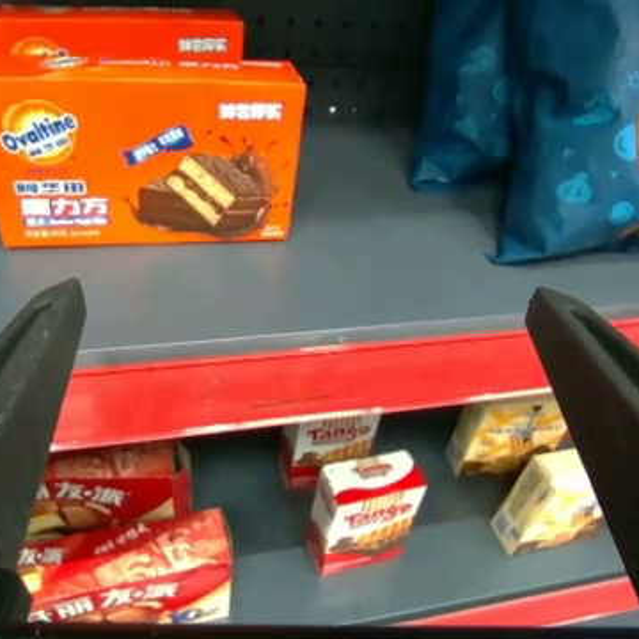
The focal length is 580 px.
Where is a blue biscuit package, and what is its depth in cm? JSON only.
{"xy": [462, 141], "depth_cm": 44.7}
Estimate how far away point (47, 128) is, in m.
0.31
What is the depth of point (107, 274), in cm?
34.0
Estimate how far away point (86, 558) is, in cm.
51.1
